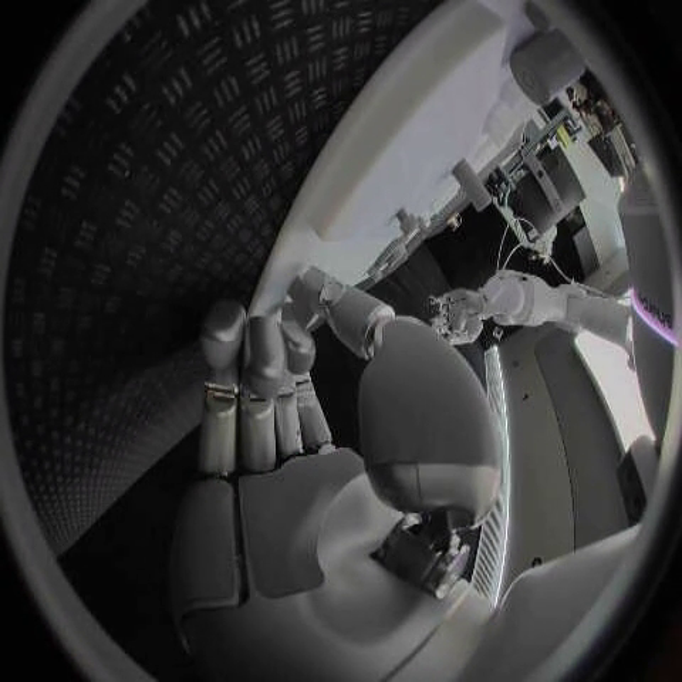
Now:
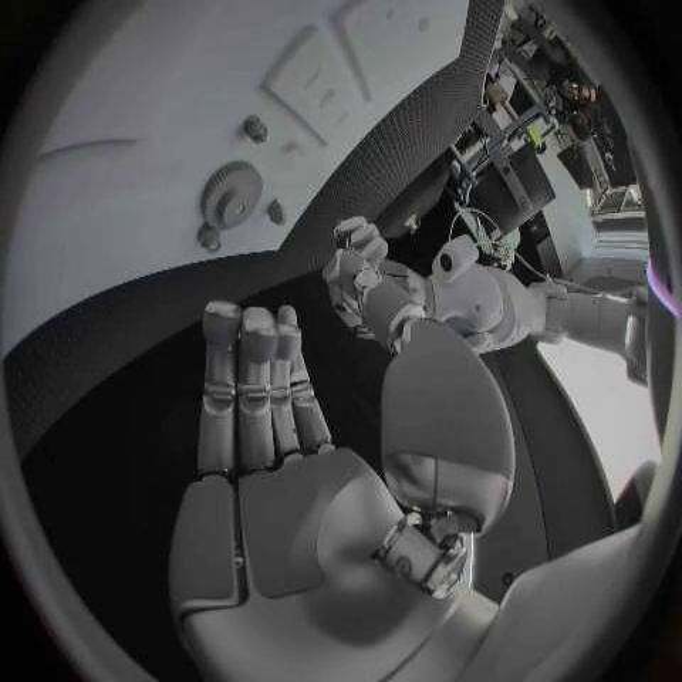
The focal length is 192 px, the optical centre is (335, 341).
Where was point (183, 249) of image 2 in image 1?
[356, 280]
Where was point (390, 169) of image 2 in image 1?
[453, 205]
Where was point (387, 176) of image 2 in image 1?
[449, 208]
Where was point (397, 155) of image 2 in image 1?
[459, 196]
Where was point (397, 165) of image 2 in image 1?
[457, 200]
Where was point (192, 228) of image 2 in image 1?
[367, 269]
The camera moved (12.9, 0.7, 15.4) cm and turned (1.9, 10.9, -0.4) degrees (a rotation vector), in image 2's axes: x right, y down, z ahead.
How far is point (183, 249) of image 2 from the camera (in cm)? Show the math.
Same point in image 1: (356, 280)
Lens distortion: too large to triangulate
Estimated depth: about 14.8 cm
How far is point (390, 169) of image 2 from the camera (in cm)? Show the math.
Same point in image 1: (453, 205)
Lens distortion: too large to triangulate
Estimated depth: about 34.4 cm
